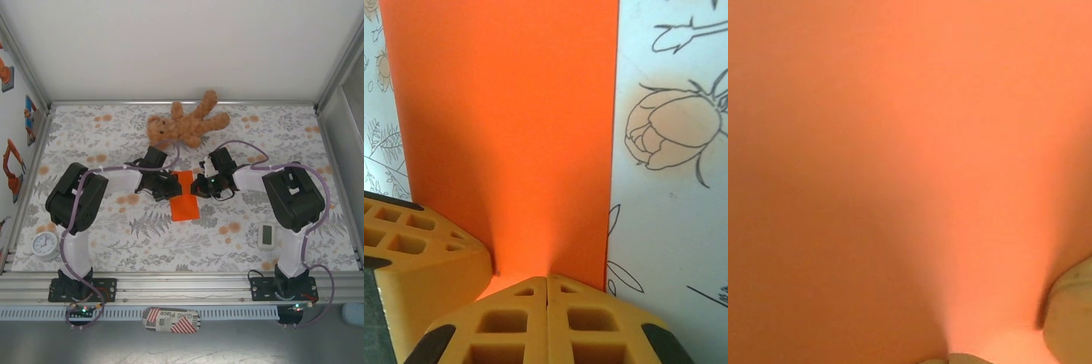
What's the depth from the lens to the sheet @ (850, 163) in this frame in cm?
~6.7 cm

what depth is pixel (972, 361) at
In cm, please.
~8.5 cm

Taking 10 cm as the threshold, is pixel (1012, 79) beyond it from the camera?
no

